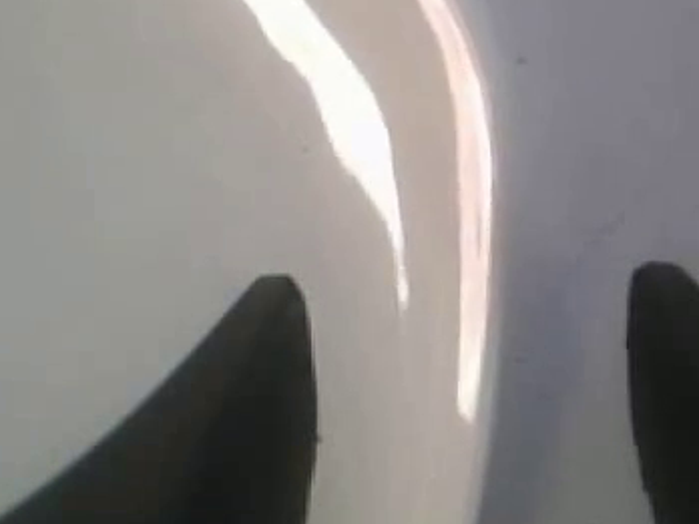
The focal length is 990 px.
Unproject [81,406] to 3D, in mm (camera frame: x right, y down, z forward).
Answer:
(-49, 26, 193)

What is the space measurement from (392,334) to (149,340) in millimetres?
47

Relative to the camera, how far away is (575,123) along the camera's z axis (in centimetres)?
14.0

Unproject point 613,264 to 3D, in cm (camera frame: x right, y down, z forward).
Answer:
(3.8, 0.0, 14.2)

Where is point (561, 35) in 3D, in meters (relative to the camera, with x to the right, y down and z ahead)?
(0.031, -0.033, 0.139)

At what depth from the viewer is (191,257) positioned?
0.176 metres

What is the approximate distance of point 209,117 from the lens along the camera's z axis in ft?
0.556

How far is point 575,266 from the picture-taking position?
144 mm

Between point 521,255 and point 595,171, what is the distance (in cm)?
1.7

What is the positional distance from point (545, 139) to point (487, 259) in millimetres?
21

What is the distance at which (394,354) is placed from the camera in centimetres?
16.2

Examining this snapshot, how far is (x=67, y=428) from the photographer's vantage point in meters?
0.195

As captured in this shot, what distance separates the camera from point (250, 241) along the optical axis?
170 mm

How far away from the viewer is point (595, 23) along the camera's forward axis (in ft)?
0.449

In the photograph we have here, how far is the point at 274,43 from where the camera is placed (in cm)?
16.1
